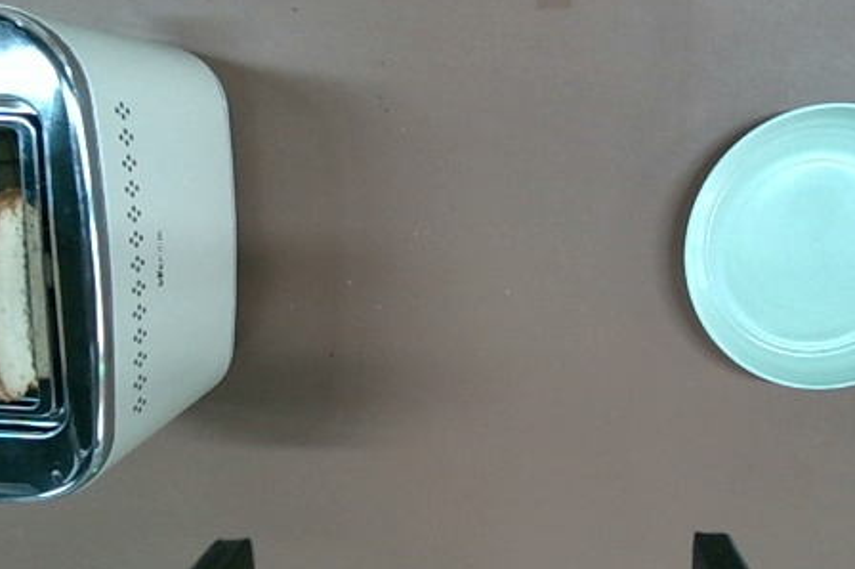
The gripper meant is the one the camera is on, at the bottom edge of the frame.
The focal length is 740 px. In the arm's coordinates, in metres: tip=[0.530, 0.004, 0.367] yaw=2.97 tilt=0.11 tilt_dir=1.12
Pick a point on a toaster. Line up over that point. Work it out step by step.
Toaster: pixel (105, 126)
Where the gripper would land: (526, 258)
Offset right in the image ≈ -0.200 m
Offset up in the image ≈ 0.097 m
Image right, in the arm's axes = (cos(yaw), sin(yaw)) = (cos(2.97), sin(2.97)) = (-0.985, 0.171)
Image up, in the arm's axes = (-sin(yaw), cos(yaw)) = (-0.171, -0.985)
Move = offset right × image right + offset up × image up = -0.200 × (-0.985, 0.171) + 0.097 × (-0.171, -0.985) = (0.180, -0.130) m
Target = tip + move = (0.530, 0.004) + (0.180, -0.130) = (0.710, -0.126) m
Distance to move = √(0.180² + (-0.130)²) = 0.222 m
Already lined up (within 0.02 m)? 0.222 ≥ 0.02, so no
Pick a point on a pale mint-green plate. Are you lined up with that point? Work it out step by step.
Pale mint-green plate: pixel (831, 237)
Where the gripper would land: (526, 258)
Offset right in the image ≈ 0.215 m
Offset up in the image ≈ 0.012 m
Image right, in the arm's axes = (cos(yaw), sin(yaw)) = (cos(2.97), sin(2.97)) = (-0.985, 0.171)
Image up, in the arm's axes = (-sin(yaw), cos(yaw)) = (-0.171, -0.985)
Move = offset right × image right + offset up × image up = 0.215 × (-0.985, 0.171) + 0.012 × (-0.171, -0.985) = (-0.214, 0.025) m
Target = tip + move = (0.530, 0.004) + (-0.214, 0.025) = (0.316, 0.029) m
Distance to move = √((-0.214)² + 0.025²) = 0.215 m
Lined up (within 0.02 m)? 0.215 ≥ 0.02, so no
